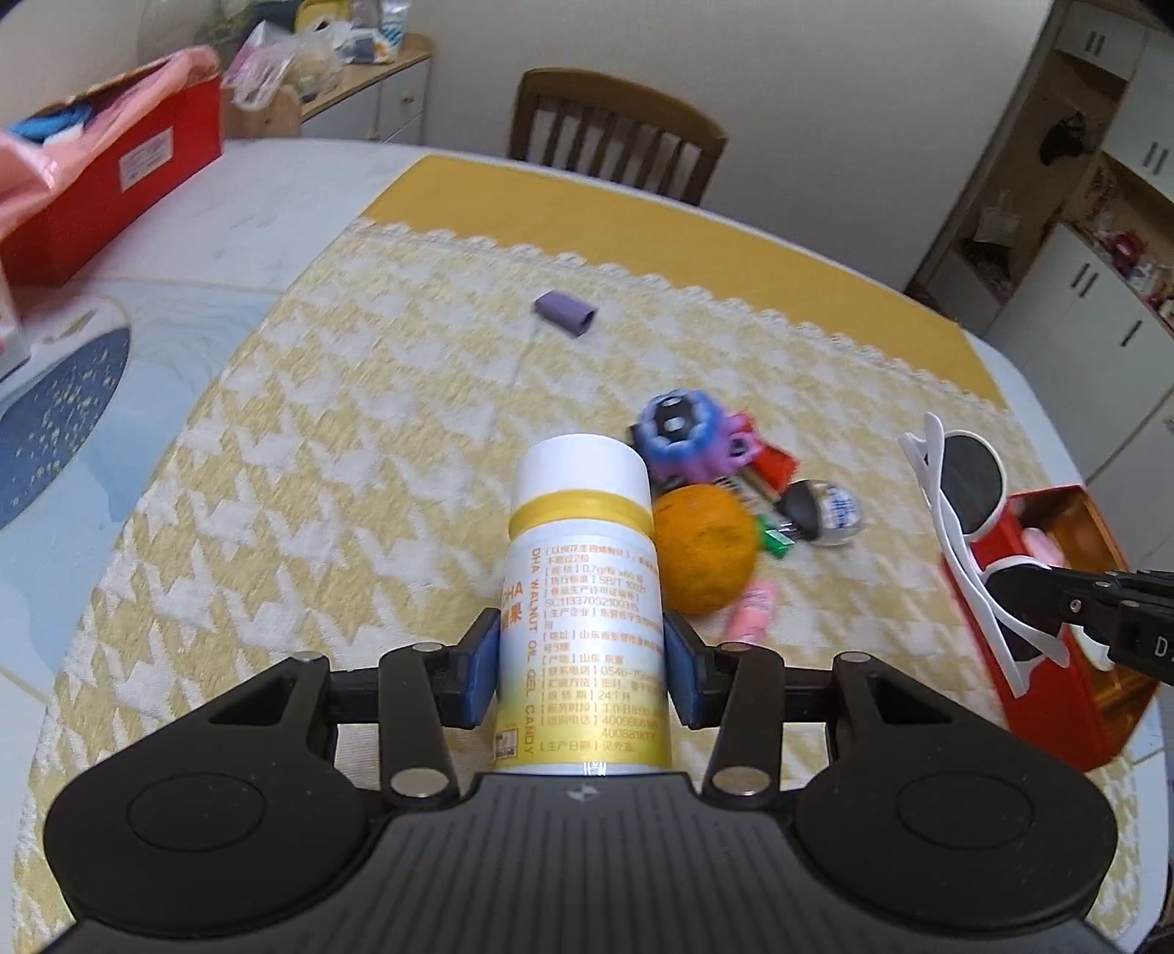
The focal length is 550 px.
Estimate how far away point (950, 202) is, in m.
1.014
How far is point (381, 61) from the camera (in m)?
0.698
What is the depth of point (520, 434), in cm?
28.2
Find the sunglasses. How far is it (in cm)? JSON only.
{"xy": [969, 485], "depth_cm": 17.6}
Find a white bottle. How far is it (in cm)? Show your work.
Position in the image: (584, 529)
Edges: (502, 604), (661, 604)
Span in the image = 661 - 502 = 159 px
Physical span ≈ 4.0 cm
Distance from the camera = focal length * physical span / span in the image = 550 * 4.0 / 159 = 13.8 cm
